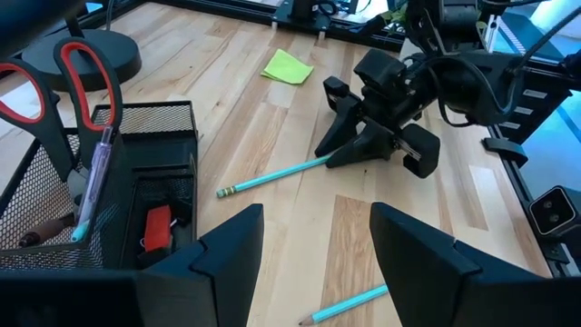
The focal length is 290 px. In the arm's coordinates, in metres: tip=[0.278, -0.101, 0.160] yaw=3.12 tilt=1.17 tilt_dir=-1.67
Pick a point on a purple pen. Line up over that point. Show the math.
Purple pen: pixel (95, 183)
Where the gripper would land: below the image
Offset right in the image ≈ -0.131 m
Offset up in the image ≈ 0.067 m
Image right, in the arm's axes = (cos(yaw), sin(yaw)) = (cos(3.12), sin(3.12)) = (-1.000, 0.022)
Image up, in the arm's axes = (-sin(yaw), cos(yaw)) = (-0.022, -1.000)
Move = offset right × image right + offset up × image up = -0.131 × (-1.000, 0.022) + 0.067 × (-0.022, -1.000) = (0.130, -0.070) m
New position = tip + move = (0.278, -0.101) + (0.130, -0.070) = (0.408, -0.171) m
Distance to move = √(0.130² + (-0.070)²) = 0.148 m
Lined up before the move (within 0.02 m)? 0.148 ≥ 0.02, so no
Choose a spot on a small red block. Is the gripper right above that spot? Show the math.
Small red block: pixel (159, 228)
Where the gripper would land: below the image
Offset right in the image ≈ -0.106 m
Offset up in the image ≈ 0.086 m
Image right, in the arm's axes = (cos(yaw), sin(yaw)) = (cos(3.12), sin(3.12)) = (-1.000, 0.022)
Image up, in the arm's axes = (-sin(yaw), cos(yaw)) = (-0.022, -1.000)
Move = offset right × image right + offset up × image up = -0.106 × (-1.000, 0.022) + 0.086 × (-0.022, -1.000) = (0.104, -0.088) m
New position = tip + move = (0.278, -0.101) + (0.104, -0.088) = (0.382, -0.189) m
Distance to move = √(0.104² + (-0.088)²) = 0.136 m
Lined up (within 0.02 m)? 0.136 ≥ 0.02, so no
